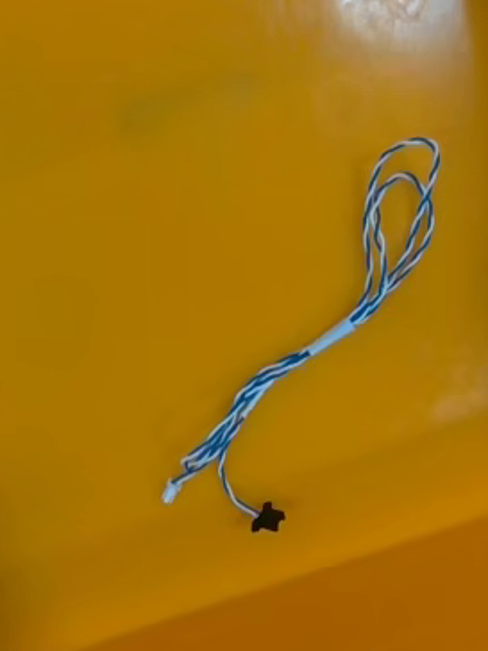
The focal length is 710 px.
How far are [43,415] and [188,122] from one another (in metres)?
0.12

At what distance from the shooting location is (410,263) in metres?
0.27

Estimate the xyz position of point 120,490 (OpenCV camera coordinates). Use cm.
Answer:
(-5.0, 6.7, 28.3)

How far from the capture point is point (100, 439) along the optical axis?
275 millimetres

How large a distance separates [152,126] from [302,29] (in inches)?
2.40

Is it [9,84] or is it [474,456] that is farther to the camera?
[474,456]

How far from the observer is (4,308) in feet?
0.84

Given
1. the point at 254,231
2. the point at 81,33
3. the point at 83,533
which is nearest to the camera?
the point at 81,33

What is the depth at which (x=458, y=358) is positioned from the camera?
28.8 cm

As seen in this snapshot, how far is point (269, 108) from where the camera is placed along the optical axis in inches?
9.83

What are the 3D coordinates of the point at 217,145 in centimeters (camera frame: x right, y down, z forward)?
(-1.0, -6.3, 25.0)

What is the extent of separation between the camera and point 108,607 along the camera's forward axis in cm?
29.7

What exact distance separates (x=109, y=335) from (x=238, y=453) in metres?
0.07

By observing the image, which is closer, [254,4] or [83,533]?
[254,4]

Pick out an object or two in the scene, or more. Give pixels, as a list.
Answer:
- blue-white cable [326, 338]

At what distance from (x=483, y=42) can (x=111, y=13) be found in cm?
13.0

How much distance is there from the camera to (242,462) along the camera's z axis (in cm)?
28.7

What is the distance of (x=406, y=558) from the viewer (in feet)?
1.00
